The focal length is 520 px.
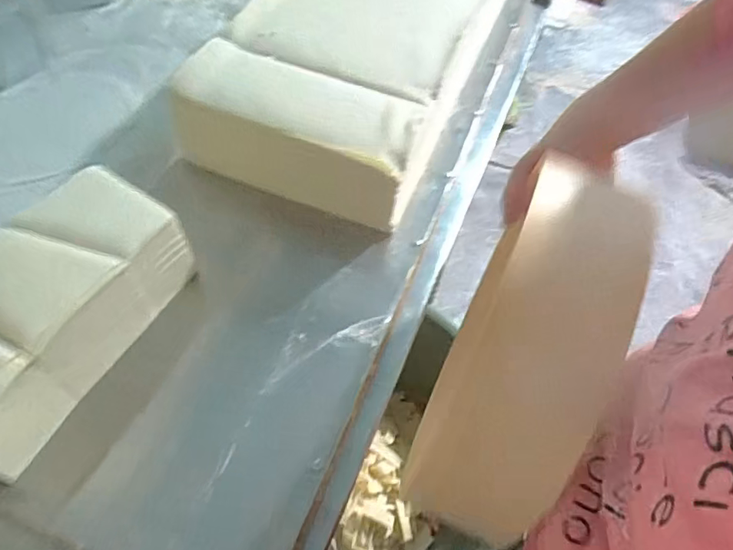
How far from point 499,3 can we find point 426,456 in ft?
2.206

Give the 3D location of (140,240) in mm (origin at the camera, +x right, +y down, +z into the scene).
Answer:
(-184, -29, 427)

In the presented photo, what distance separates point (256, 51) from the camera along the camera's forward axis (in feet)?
1.936

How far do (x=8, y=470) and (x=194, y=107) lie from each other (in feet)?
1.176

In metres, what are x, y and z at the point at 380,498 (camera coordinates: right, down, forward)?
(0.018, 0.285, 0.669)

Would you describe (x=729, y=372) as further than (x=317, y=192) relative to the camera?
No

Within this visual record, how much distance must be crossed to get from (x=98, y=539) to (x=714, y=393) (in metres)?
0.395

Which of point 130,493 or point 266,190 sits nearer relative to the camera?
point 130,493

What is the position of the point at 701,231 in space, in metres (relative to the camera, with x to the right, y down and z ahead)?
(1.206, -0.156, 1.886)

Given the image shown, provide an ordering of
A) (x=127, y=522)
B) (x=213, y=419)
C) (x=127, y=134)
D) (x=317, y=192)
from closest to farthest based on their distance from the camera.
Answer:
(x=127, y=522), (x=213, y=419), (x=317, y=192), (x=127, y=134)

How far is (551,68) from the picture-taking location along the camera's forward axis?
7.899ft

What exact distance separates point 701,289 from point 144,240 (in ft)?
5.941

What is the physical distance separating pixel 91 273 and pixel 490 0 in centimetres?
65.9

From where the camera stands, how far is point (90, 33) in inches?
29.53

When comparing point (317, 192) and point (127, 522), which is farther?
point (317, 192)

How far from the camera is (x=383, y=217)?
1.816ft

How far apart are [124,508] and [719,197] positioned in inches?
86.40

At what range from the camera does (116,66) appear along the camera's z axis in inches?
29.11

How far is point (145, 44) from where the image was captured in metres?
0.783

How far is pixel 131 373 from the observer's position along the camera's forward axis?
46.1 centimetres

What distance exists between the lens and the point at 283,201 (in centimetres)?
59.0

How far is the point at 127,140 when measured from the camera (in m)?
0.681

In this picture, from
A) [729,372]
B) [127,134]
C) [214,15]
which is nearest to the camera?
[729,372]
